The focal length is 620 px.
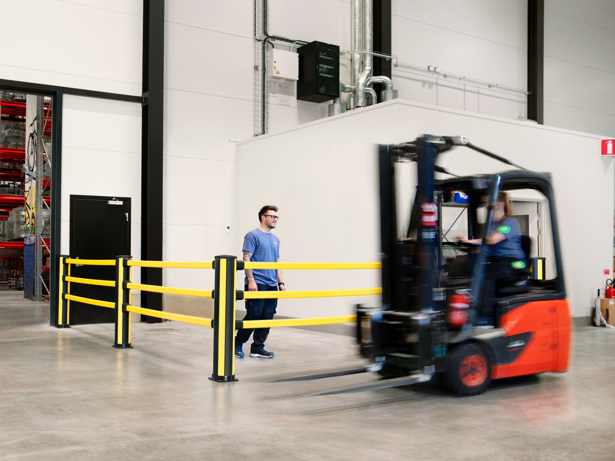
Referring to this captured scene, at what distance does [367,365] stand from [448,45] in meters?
10.6

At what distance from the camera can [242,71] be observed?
40.1 feet

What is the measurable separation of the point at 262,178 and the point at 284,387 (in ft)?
20.7

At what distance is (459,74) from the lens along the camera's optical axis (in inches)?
590

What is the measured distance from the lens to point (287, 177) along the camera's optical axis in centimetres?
1097

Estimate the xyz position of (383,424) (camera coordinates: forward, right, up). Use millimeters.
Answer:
(4443, 544, -1388)

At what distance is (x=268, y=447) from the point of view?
3.87 m

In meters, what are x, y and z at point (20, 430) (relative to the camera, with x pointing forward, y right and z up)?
(4.18, -1.94, -1.35)

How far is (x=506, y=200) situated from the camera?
5599 millimetres

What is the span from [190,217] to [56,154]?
101 inches

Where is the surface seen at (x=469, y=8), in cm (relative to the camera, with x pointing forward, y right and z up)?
(1516, 393, 540)

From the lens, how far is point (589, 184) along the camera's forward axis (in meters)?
11.7

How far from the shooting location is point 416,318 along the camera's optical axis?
5098 mm

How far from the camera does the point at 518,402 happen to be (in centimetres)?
520

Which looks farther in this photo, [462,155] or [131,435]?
[462,155]

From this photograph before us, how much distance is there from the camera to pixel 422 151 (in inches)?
206

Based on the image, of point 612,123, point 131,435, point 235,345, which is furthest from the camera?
point 612,123

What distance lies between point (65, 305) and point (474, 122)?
724 centimetres

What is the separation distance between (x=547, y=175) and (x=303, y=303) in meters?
5.57

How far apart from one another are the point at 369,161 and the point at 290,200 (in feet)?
6.95

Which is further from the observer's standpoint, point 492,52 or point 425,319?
point 492,52

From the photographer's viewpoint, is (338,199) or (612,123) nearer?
(338,199)

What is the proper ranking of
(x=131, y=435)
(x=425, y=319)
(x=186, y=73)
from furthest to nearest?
(x=186, y=73) → (x=425, y=319) → (x=131, y=435)
